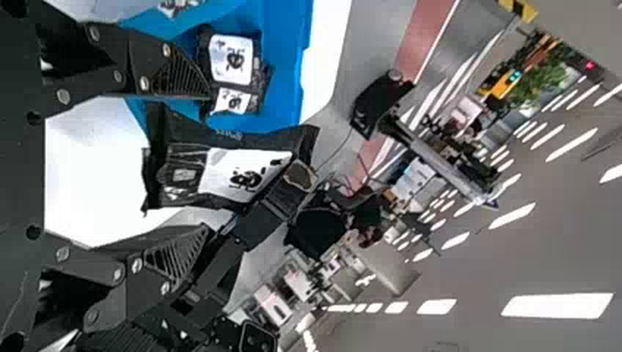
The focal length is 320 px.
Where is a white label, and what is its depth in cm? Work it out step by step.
Position in the image: (229, 47)
Edges: (231, 37), (231, 82)
Size in the image = 82 - 37 = 45 px
Real size ≈ 5.3 cm
Depth = focal length * real size / size in the image = 320 * 5.3 / 45 = 37.7 cm
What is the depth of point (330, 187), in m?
5.23
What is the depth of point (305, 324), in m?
7.96
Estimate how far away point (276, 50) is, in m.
0.47
